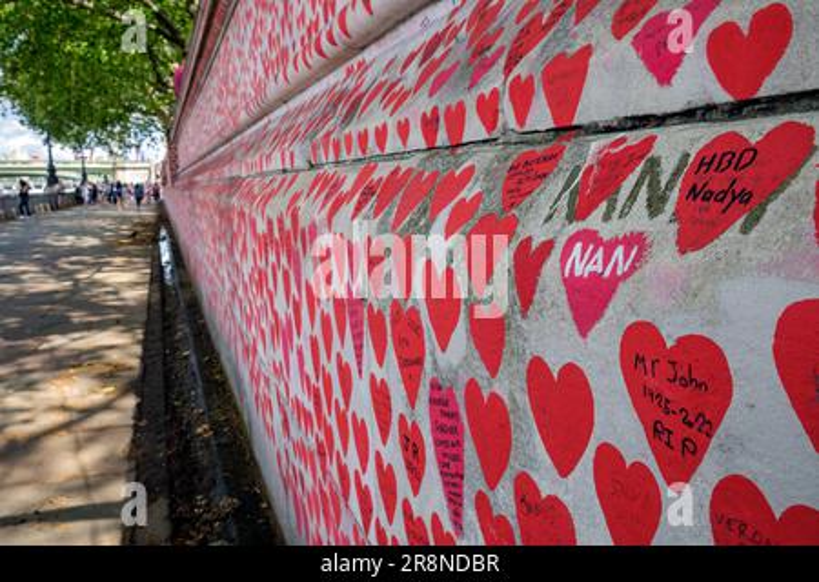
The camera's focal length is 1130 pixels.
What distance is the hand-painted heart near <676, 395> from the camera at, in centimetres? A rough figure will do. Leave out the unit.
112

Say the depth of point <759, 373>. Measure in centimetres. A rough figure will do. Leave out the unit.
103

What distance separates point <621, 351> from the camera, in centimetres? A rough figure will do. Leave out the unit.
118

